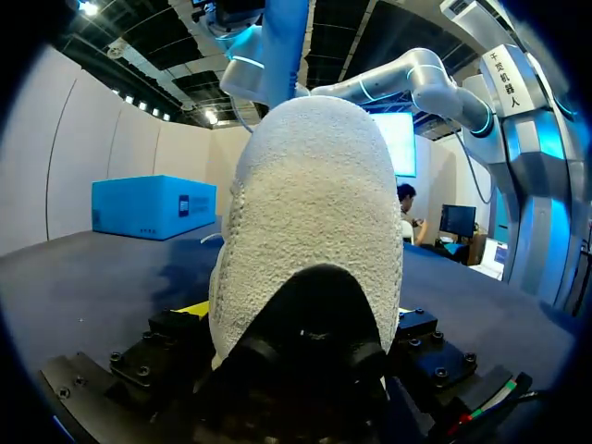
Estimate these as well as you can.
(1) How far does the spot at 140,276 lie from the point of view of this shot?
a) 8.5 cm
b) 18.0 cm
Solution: b
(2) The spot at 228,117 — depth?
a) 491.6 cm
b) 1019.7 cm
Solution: a
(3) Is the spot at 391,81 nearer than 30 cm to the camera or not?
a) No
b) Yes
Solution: a
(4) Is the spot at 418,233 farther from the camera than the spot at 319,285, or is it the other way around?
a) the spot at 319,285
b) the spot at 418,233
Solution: b
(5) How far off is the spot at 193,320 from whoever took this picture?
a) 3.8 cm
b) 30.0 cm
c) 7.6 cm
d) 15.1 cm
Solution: c
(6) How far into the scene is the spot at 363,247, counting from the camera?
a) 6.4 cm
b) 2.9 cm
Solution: a
